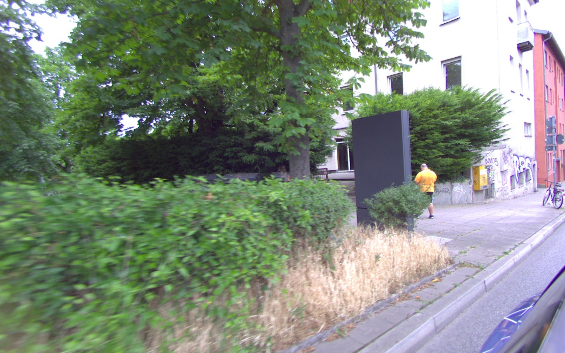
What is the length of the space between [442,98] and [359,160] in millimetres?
7035

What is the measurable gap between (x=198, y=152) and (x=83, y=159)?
7.45 m

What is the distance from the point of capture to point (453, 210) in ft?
33.3

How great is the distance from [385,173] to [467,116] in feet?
24.0

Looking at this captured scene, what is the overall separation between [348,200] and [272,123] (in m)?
1.37

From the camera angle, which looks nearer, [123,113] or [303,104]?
[303,104]

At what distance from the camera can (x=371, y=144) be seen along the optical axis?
6253 mm

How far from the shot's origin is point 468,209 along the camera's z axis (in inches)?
411

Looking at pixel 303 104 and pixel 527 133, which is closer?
pixel 303 104

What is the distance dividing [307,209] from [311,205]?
0.54m

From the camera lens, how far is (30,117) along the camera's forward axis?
59.4ft

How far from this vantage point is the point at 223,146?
1076 centimetres

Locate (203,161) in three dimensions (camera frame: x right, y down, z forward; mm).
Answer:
(-2920, -418, 11359)

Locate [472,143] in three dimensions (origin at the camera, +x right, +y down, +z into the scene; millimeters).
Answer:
(8353, -1212, 12606)

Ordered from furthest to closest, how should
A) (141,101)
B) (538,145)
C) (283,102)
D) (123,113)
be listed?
(538,145) → (141,101) → (123,113) → (283,102)

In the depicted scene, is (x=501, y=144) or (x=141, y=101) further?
(x=501, y=144)

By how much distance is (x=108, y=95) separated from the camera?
373 inches

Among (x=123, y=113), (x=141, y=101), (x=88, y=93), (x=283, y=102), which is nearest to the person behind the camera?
(x=283, y=102)

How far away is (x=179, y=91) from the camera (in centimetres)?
383

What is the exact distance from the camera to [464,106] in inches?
448

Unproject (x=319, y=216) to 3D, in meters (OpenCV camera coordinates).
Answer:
(1.31, 1.34, 9.40)

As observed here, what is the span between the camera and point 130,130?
10106 millimetres

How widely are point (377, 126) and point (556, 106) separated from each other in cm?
3278
